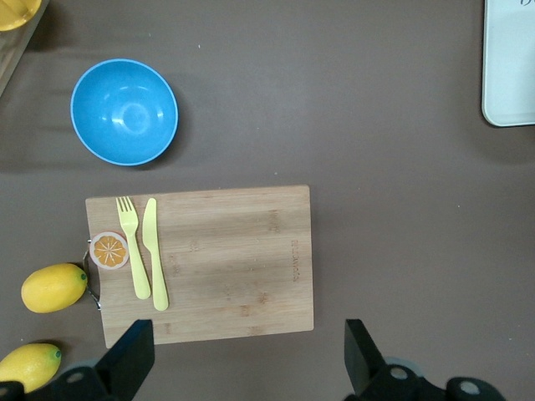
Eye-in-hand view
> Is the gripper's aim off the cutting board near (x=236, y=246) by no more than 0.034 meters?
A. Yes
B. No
B
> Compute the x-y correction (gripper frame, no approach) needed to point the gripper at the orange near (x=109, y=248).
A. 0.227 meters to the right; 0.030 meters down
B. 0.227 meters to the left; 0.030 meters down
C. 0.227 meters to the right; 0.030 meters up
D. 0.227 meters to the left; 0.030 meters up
B
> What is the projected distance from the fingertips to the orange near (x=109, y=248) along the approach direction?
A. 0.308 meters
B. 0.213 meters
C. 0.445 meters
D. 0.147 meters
A
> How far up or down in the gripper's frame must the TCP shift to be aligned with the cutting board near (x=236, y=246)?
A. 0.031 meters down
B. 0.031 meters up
A
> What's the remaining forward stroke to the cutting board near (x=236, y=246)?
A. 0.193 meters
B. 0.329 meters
B
